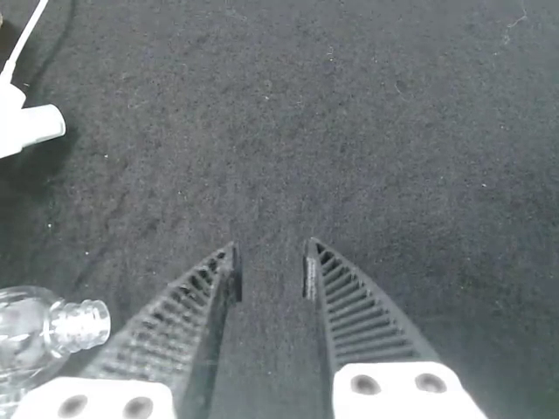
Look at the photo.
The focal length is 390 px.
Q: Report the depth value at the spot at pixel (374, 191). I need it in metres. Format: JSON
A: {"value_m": 0.201}
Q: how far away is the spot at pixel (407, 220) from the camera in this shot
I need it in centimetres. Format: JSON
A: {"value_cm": 19.5}
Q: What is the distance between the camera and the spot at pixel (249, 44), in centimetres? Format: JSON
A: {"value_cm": 23.8}
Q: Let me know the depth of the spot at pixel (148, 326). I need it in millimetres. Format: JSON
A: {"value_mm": 102}
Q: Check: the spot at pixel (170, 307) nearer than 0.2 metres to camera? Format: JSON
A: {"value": true}
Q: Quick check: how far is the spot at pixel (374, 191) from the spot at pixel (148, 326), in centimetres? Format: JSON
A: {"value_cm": 13.4}
